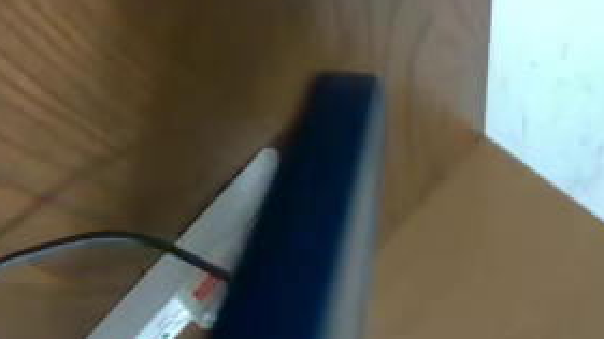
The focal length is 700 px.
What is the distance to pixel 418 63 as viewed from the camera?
526 mm

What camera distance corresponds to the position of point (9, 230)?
29.7cm

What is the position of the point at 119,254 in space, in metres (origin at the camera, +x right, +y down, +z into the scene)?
(-0.102, 0.047, 0.383)

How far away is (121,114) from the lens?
0.30 meters

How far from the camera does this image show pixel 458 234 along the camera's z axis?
82.2 centimetres

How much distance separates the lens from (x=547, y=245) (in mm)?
796

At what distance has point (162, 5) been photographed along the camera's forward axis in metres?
0.27

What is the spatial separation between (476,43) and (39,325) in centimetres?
41.9

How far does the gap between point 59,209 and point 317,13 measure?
165 millimetres

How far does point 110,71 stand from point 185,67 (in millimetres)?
44

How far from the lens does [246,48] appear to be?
340 millimetres

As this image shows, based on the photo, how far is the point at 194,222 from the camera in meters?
0.42

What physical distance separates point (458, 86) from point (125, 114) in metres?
0.41

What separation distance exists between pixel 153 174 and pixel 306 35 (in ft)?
0.36

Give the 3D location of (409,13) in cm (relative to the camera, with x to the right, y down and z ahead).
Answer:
(6.9, -10.1, 45.8)

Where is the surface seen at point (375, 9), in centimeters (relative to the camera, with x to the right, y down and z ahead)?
(4.2, -9.5, 41.6)

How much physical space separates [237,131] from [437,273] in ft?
1.59

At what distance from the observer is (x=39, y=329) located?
372 mm
